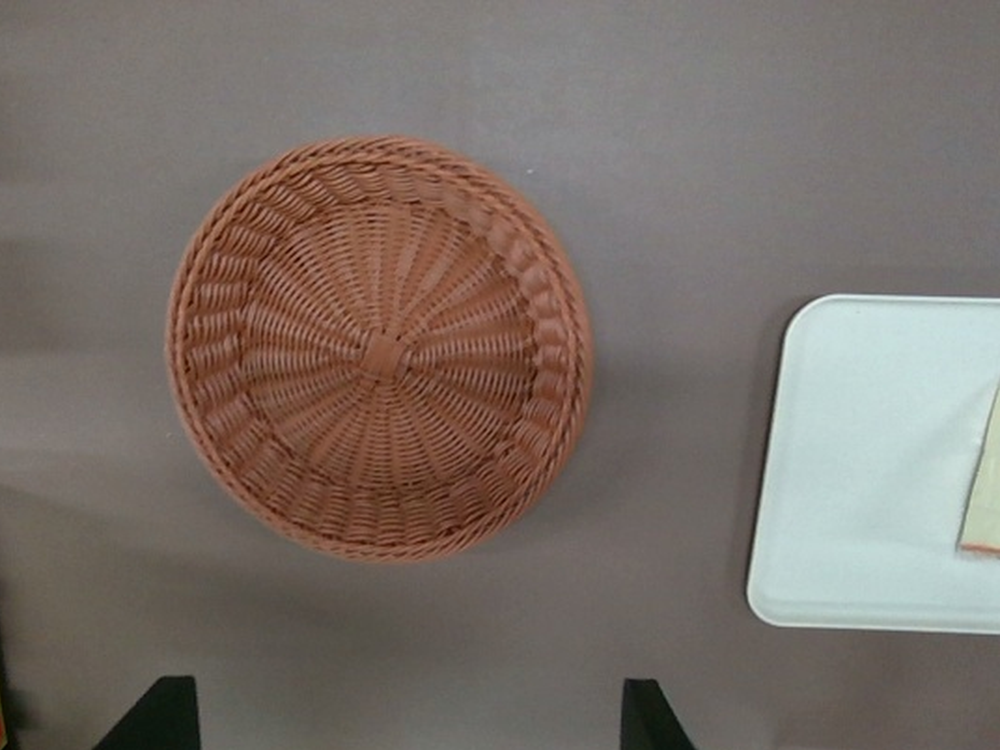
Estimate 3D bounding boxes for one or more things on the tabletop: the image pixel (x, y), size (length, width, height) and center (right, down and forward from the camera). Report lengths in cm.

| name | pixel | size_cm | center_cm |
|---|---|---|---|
| brown wicker basket | [377, 347] | [28.1, 28.0, 6.1] | [-8.5, -1.1, 51.9] |

